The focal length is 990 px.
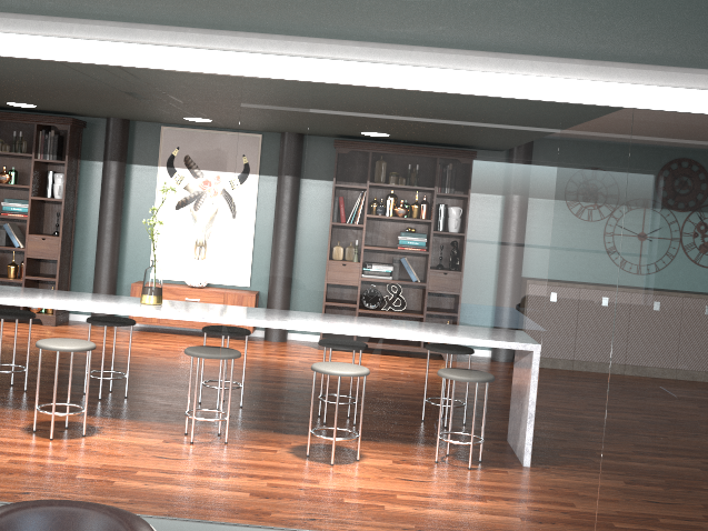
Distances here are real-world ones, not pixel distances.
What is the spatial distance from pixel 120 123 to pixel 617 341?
666 centimetres

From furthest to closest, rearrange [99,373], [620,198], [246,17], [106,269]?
[106,269]
[99,373]
[620,198]
[246,17]

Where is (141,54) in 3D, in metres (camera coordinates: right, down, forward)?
(-0.84, -0.83, 3.85)

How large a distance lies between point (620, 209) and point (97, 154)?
691 centimetres

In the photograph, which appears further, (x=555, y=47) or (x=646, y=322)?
(x=646, y=322)

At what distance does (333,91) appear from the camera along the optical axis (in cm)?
387

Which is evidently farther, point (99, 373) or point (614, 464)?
point (99, 373)

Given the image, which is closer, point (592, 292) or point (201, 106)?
point (592, 292)

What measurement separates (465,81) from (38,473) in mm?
2731

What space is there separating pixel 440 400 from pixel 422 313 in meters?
0.35

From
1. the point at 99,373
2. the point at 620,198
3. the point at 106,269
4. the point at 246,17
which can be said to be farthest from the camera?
the point at 106,269

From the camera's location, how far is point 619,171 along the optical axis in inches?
153

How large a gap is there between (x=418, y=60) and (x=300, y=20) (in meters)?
0.58

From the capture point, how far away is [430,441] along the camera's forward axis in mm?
3958

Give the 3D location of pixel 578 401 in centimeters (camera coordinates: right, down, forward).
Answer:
(89, 54, 394)

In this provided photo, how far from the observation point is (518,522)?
3976mm

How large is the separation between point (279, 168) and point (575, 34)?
50.1 inches

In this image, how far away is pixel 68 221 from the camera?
9.47 m

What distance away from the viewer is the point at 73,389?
6.65m

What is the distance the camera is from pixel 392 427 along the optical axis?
395cm

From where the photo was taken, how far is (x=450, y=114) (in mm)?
3874

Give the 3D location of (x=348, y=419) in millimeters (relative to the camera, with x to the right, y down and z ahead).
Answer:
(-23, 611, 3953)

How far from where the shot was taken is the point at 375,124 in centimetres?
388
